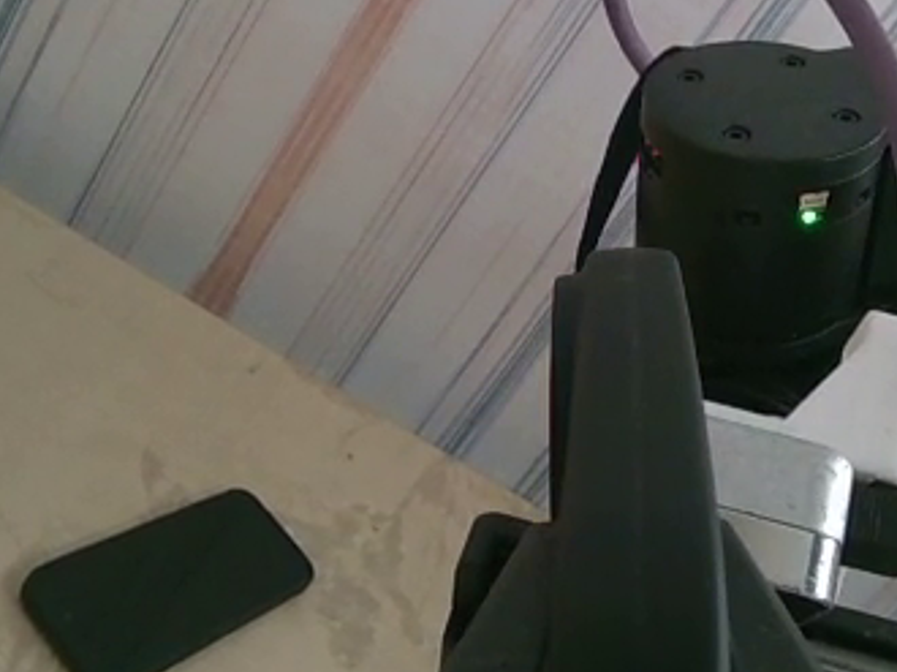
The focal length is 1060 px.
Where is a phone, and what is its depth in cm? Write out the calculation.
Location: (134, 602)
Opposite edges: (134, 528), (202, 648)
Size in the image = sqrt((202 - 134)**2 + (648 - 528)**2) = 138 px
True size ~ 7.3 cm
Depth = focal length * true size / size in the image = 1060 * 7.3 / 138 = 56.1 cm
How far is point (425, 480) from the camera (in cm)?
74.6
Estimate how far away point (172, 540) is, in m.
0.560
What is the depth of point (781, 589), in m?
0.156
